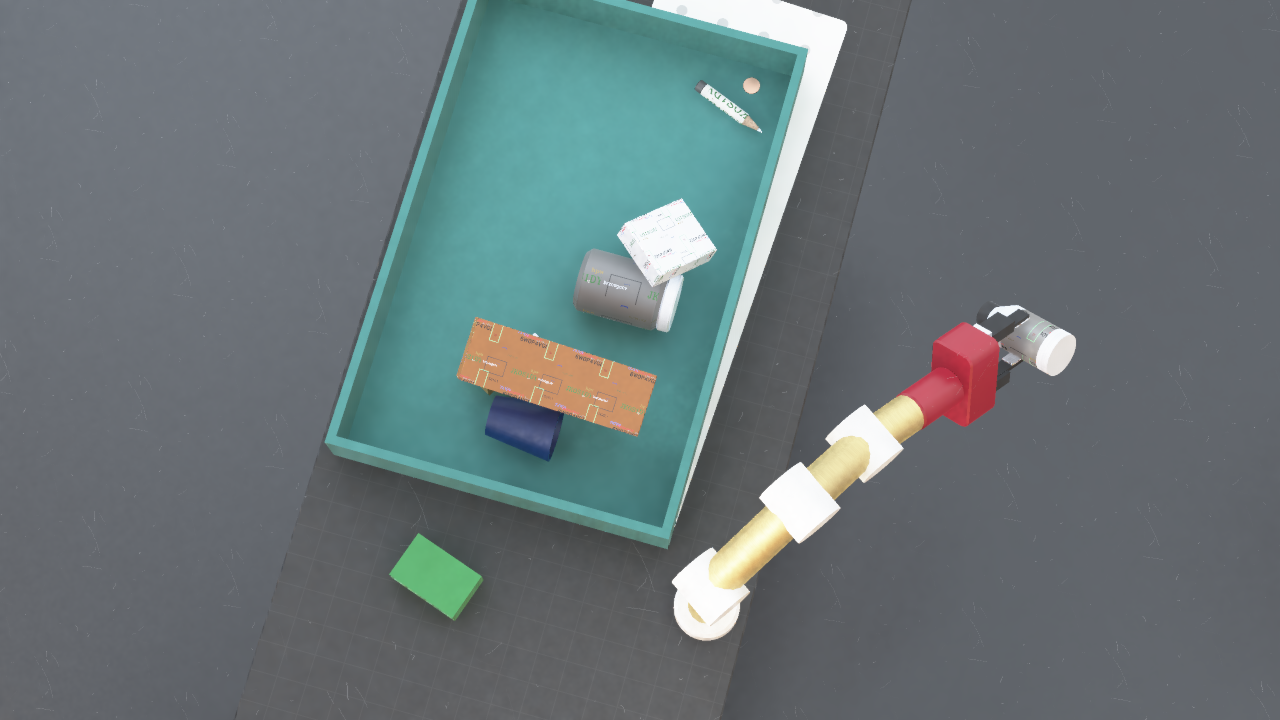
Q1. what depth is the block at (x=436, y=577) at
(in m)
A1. approximately 2.5 metres

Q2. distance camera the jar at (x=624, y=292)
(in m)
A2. approximately 2.5 metres

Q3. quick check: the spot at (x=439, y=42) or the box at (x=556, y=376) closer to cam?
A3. the box at (x=556, y=376)

